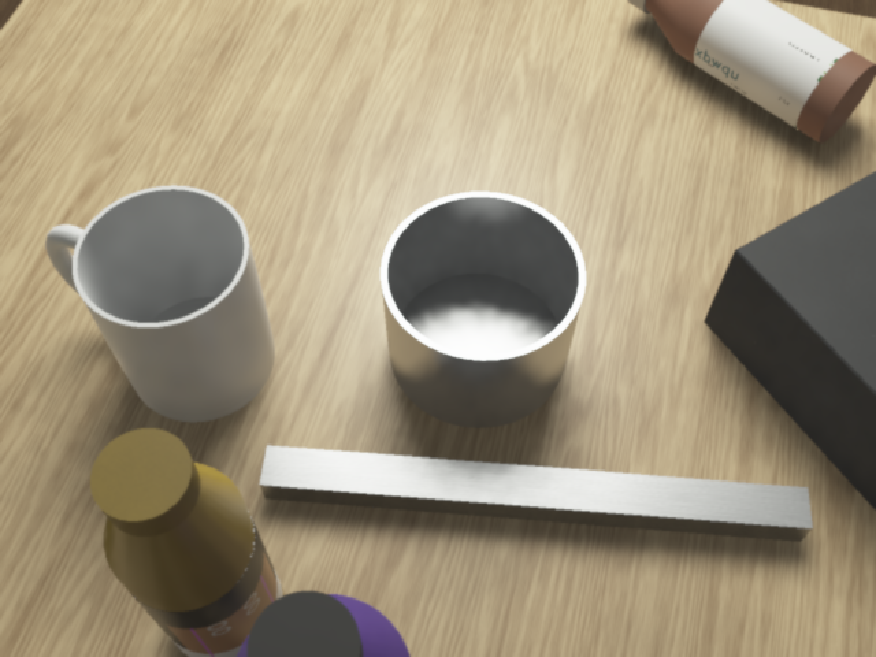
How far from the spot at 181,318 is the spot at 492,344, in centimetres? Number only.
15.9
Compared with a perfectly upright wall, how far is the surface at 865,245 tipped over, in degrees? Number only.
90
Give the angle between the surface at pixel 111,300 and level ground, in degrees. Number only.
89
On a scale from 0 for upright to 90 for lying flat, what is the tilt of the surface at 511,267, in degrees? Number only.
1
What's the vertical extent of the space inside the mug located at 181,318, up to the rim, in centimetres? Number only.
8.4
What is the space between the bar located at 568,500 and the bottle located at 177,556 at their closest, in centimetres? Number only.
2.9
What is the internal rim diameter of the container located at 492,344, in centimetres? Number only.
8.5
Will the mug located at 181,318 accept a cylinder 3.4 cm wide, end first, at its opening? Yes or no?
Yes
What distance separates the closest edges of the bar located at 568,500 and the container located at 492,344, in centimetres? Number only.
2.4
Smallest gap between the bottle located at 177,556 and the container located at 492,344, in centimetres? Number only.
10.2
